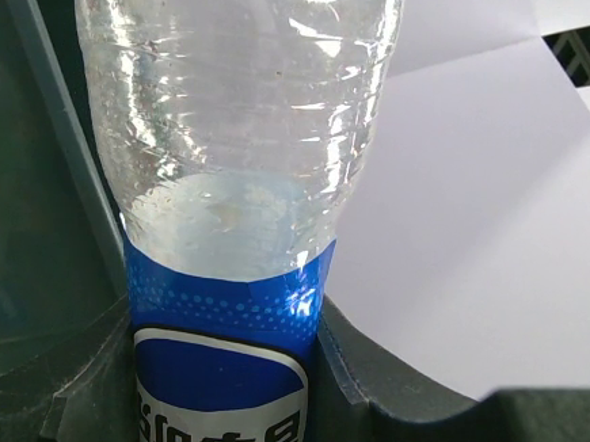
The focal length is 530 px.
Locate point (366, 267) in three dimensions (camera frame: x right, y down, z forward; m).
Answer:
(0.105, 0.069, 0.795)

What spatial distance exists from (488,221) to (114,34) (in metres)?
0.771

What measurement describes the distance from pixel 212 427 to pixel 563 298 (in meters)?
0.760

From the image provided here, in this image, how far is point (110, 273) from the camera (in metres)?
0.307

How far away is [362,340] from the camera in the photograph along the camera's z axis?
0.103 meters

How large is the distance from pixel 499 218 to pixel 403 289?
17.9 centimetres

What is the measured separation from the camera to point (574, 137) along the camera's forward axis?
84.5 centimetres

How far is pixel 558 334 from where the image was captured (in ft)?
2.420

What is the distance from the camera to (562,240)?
78.6 cm

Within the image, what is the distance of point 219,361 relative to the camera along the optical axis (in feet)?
0.326

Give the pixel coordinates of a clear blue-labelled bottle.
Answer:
[238,143]

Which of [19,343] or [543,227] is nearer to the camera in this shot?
[19,343]

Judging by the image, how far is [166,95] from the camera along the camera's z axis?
4.10 inches

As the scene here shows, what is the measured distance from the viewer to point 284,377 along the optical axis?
0.104m

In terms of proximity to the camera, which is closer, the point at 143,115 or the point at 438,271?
the point at 143,115

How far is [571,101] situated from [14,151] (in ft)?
2.762

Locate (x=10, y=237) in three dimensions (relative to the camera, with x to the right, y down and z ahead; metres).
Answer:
(-0.169, 0.010, 0.302)

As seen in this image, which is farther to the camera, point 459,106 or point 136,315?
point 459,106
